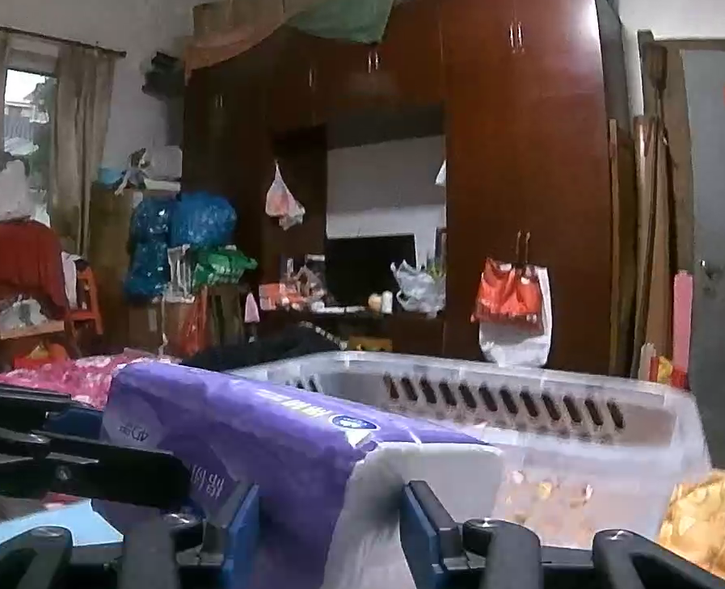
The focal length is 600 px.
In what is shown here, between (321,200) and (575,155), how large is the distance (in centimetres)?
177.0

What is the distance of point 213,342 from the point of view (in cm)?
322.1

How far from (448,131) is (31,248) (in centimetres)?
228.8

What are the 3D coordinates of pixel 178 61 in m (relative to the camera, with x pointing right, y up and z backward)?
(-1.288, 1.691, -3.958)

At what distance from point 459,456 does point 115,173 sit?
155.87 inches

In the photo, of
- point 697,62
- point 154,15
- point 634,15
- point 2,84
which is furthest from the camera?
point 154,15

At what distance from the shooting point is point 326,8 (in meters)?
3.096

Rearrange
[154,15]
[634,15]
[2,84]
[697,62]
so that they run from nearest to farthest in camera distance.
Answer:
1. [697,62]
2. [634,15]
3. [2,84]
4. [154,15]

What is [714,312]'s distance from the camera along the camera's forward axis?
232.7 centimetres

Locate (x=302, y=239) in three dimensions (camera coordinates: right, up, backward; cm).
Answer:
(-35.8, 33.3, -361.6)

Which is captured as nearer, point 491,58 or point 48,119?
point 491,58

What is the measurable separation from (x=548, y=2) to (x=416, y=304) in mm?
1593

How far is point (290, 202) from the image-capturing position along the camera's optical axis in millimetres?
3523

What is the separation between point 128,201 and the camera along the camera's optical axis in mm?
3558

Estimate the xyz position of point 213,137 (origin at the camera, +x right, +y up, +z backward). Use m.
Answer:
(-0.935, 1.013, -3.688)

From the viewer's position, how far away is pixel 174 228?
133.11 inches

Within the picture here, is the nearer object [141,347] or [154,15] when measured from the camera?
[141,347]

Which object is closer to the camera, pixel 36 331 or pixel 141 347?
pixel 36 331

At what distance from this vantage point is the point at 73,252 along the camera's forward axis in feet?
11.610

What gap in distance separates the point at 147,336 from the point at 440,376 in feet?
10.432

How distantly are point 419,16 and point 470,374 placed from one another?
9.112ft

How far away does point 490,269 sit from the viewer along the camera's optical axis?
2.599m

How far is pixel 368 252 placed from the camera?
3319 millimetres
